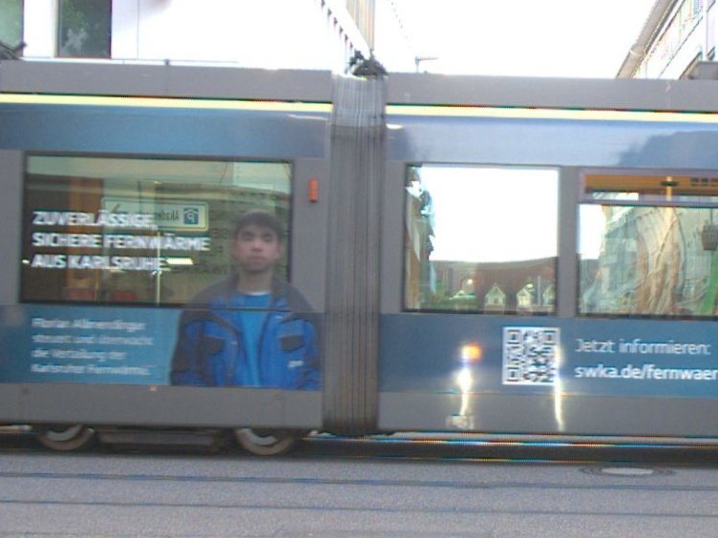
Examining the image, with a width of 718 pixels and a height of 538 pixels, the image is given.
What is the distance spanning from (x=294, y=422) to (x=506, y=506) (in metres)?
2.80

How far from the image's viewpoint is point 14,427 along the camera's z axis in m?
14.0

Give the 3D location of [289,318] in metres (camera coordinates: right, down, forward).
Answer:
(-0.59, 0.41, 13.51)

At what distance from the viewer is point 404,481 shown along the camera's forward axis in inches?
495

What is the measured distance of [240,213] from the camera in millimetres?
13616

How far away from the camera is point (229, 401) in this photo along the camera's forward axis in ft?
44.5

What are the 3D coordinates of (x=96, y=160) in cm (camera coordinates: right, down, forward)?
(-222, -89, 1363)

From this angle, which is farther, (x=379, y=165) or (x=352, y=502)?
(x=379, y=165)

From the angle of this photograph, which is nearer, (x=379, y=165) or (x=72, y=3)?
(x=379, y=165)

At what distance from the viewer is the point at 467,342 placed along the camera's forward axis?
13.4 metres

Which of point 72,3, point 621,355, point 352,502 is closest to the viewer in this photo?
point 352,502

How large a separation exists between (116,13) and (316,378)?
1243cm

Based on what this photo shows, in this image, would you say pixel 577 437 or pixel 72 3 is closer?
pixel 577 437

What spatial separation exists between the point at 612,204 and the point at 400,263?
192 centimetres

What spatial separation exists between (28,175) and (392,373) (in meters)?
3.55

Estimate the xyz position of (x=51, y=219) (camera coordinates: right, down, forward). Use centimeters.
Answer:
(-263, -40, 1377)

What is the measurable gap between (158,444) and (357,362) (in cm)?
187

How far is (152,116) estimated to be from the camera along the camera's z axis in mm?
13781

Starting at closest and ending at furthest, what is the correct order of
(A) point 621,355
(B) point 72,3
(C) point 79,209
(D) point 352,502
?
(D) point 352,502 → (A) point 621,355 → (C) point 79,209 → (B) point 72,3

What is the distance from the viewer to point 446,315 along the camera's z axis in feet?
44.0

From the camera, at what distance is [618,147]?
13.4 meters

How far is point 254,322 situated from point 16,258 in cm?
212

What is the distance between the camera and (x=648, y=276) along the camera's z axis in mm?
13274
